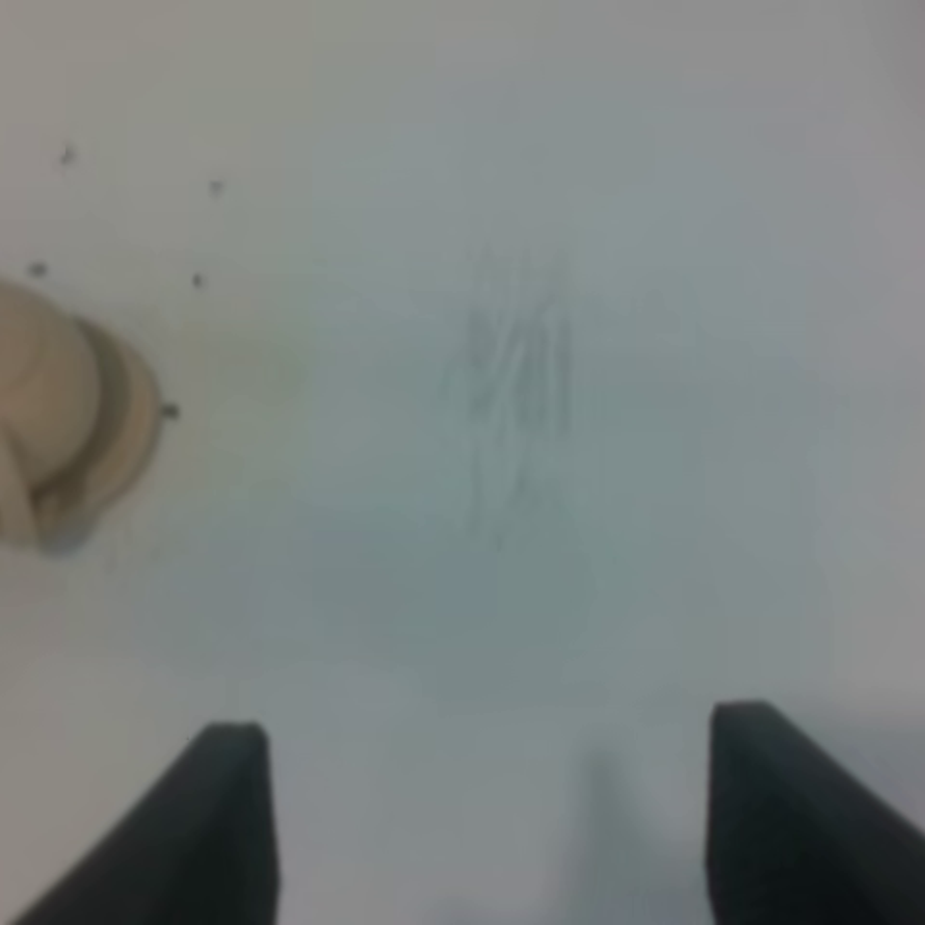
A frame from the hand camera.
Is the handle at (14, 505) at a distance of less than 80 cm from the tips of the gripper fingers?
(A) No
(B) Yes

(B)

